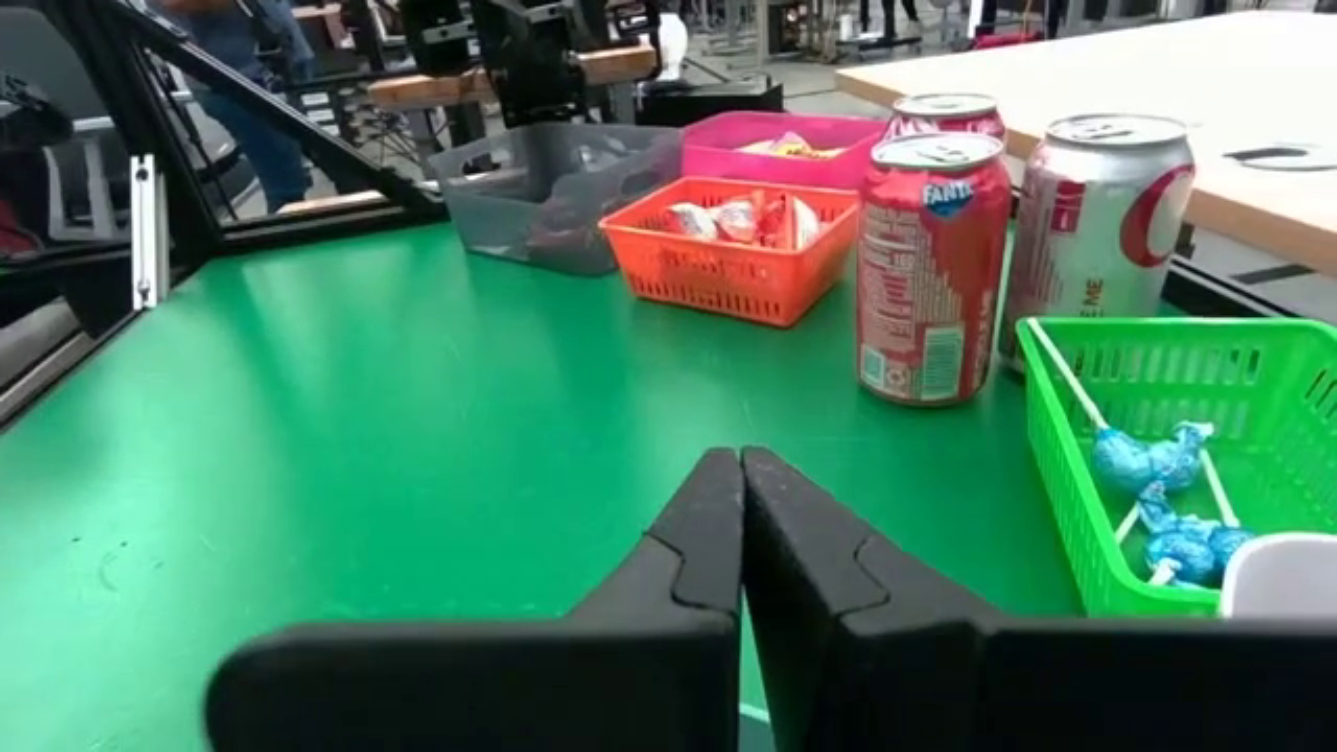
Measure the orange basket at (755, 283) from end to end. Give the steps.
Physical size ≈ 15.4 cm
Endpoints: (609, 238), (842, 261)
Apparent size = sqrt((842 - 609)^2 + (261 - 238)^2) = 234 px
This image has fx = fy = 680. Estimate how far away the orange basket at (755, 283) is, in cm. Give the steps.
Depth = focal length * physical size / apparent size = 680 * 15.4 / 234 = 44.8 cm
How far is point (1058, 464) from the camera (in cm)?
24.1
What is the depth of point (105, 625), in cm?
27.0
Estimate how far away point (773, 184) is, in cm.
53.4
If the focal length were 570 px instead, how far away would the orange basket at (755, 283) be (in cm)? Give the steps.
Depth = focal length * physical size / apparent size = 570 * 15.4 / 234 = 37.5 cm
